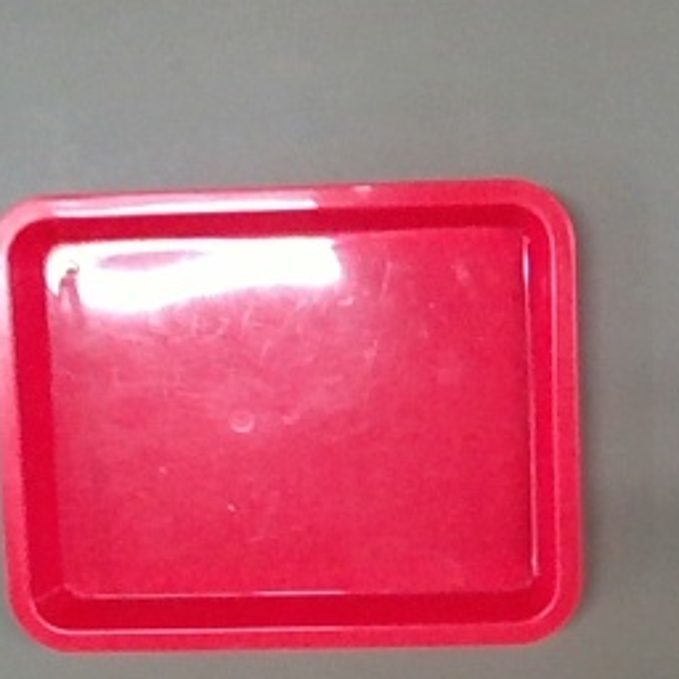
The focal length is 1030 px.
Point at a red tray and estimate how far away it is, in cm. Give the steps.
Position in the image: (287, 409)
Edge pixels: (279, 188), (292, 645)
Apparent span = √((292 - 279)² + (645 - 188)²) = 457 px
True span ≈ 26.2 cm
Distance from the camera = focal length · true span / apparent span = 1030 · 26.2 / 457 = 59.1 cm
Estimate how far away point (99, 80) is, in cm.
60.3
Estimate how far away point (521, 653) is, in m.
0.621
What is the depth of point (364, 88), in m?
0.599
